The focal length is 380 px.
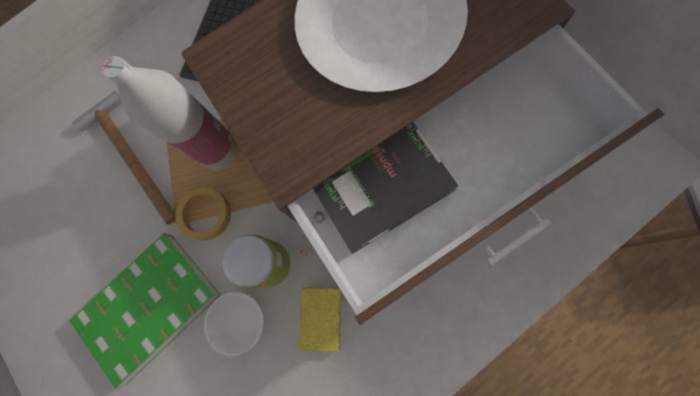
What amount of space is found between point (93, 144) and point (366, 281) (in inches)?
26.48

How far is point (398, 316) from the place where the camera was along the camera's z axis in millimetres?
685

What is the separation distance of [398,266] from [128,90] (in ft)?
1.488

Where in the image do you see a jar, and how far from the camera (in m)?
(256, 262), 0.619 m

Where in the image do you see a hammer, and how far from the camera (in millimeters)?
(125, 152), 786 millimeters

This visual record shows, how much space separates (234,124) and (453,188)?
33.8cm

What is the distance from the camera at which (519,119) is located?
0.620 metres

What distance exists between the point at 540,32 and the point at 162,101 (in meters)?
0.540

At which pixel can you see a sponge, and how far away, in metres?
(320, 319), 0.673 metres

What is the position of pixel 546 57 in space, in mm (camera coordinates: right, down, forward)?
(315, -225, 613)

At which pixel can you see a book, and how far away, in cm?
(385,187), 59.4 cm

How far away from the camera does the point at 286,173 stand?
52.7 cm

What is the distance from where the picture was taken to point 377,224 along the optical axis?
0.583 m

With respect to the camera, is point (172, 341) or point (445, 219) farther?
point (172, 341)

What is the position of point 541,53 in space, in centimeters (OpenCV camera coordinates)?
(30.9, -23.3, 61.8)

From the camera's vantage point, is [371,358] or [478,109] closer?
[478,109]

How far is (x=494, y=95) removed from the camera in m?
0.634

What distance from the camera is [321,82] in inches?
21.76

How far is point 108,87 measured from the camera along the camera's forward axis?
0.858 meters

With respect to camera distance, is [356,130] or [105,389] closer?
[356,130]

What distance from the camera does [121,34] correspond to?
0.888 m
